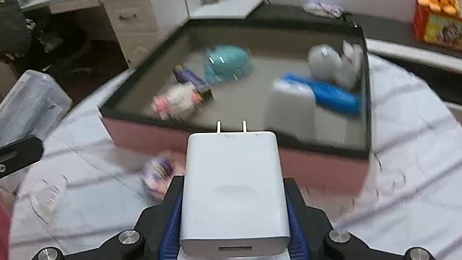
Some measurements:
> To grasp the white plug charger, what opening width is needed?
Approximately 3.8cm.
> Depth reading at the white plug charger?
Approximately 9.8cm.
